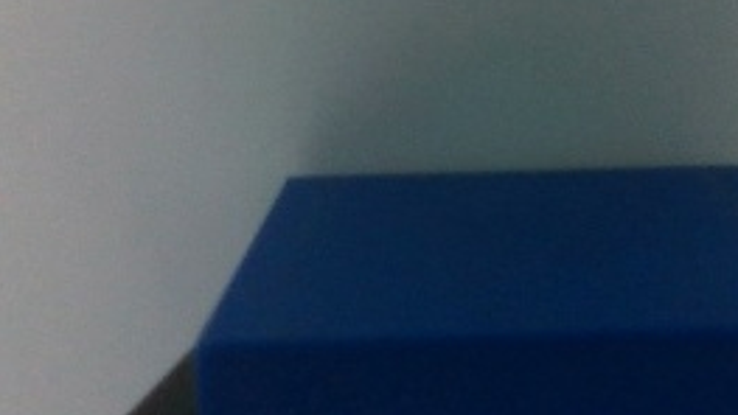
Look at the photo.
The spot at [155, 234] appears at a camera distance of 15.7 cm.
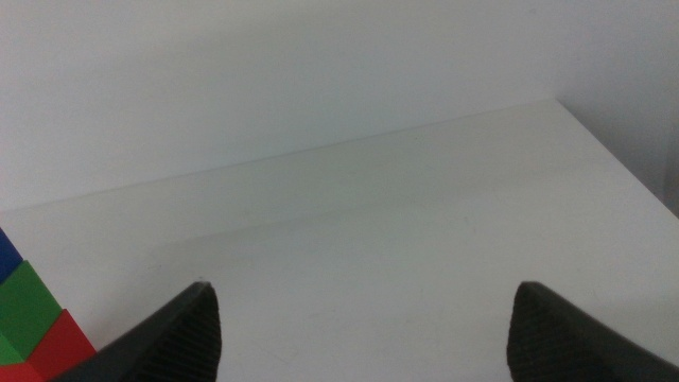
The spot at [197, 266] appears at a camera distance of 46.8 cm.
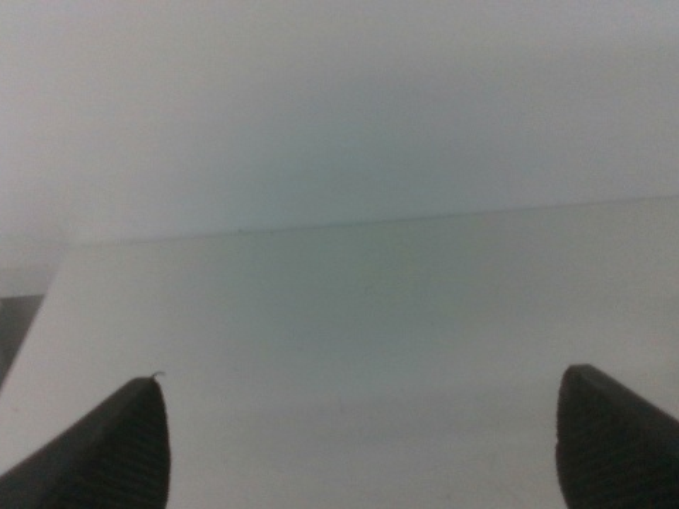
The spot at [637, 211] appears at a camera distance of 65.6 cm.
